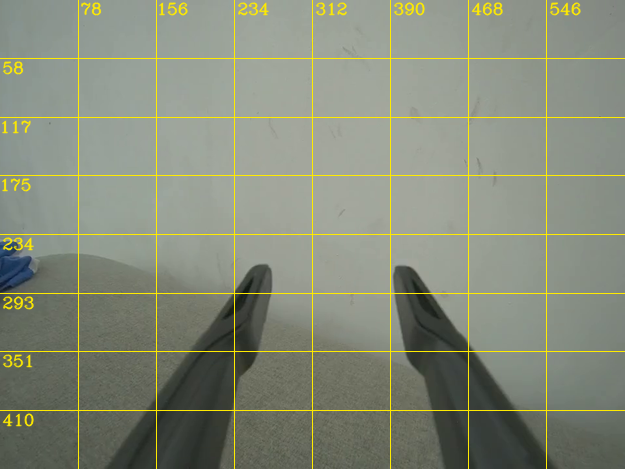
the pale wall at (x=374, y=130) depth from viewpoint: 37.1 cm
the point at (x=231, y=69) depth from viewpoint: 45.0 cm
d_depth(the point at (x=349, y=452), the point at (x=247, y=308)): 15.6 cm
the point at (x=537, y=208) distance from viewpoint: 31.0 cm
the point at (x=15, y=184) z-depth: 92.7 cm
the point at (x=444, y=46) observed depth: 31.0 cm
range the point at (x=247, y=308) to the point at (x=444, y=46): 33.8 cm
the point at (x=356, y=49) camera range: 35.4 cm
